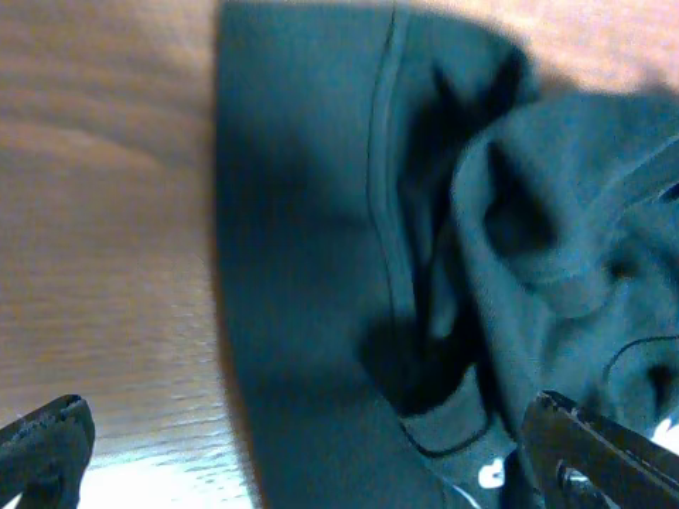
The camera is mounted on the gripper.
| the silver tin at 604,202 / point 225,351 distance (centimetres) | can't see any silver tin |
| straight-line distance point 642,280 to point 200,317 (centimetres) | 16.1 |
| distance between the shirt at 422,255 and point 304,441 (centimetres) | 7.8 |
